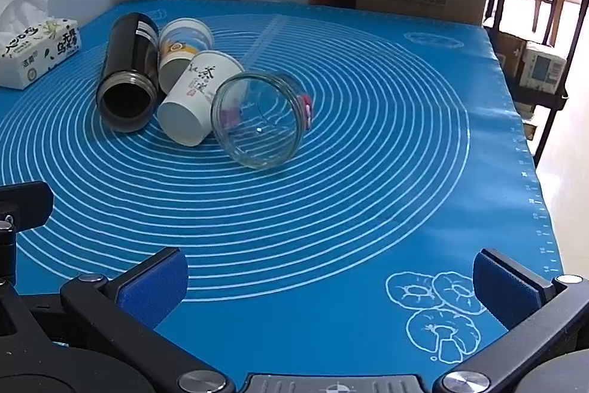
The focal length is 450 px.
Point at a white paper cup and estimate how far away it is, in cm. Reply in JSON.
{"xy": [184, 110], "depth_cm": 37.5}
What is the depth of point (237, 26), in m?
0.663
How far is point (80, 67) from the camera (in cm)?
53.9
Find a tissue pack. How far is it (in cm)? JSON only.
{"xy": [15, 64], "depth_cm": 45.8}
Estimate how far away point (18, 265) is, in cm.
26.8
